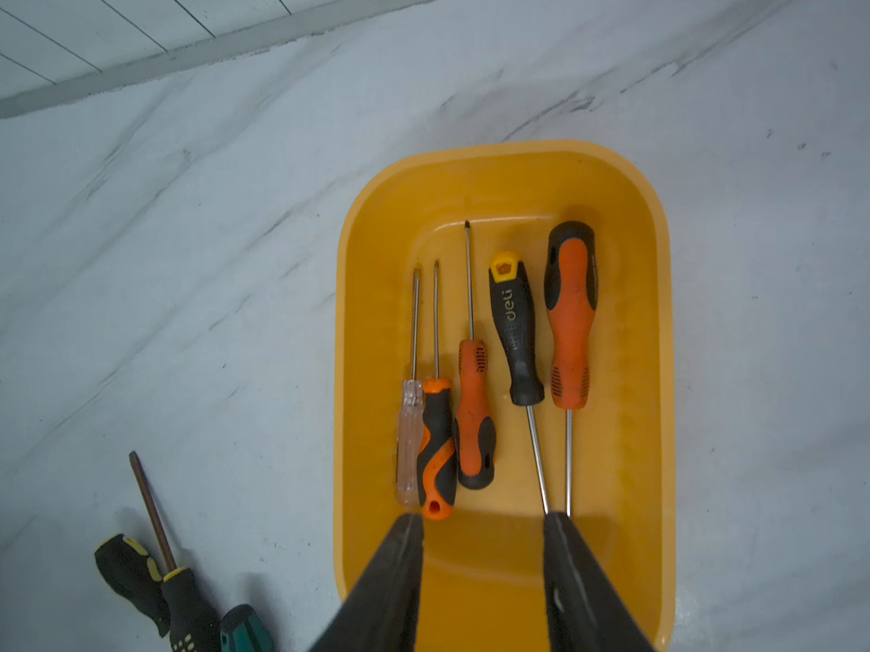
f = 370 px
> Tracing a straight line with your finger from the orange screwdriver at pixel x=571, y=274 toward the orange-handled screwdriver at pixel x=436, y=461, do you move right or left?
left
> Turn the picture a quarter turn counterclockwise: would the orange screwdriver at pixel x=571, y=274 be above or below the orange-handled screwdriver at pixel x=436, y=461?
above
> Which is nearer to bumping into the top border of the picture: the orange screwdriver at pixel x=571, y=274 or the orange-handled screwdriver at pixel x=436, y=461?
the orange screwdriver
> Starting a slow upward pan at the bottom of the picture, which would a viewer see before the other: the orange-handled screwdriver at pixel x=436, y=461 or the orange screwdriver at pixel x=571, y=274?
the orange-handled screwdriver
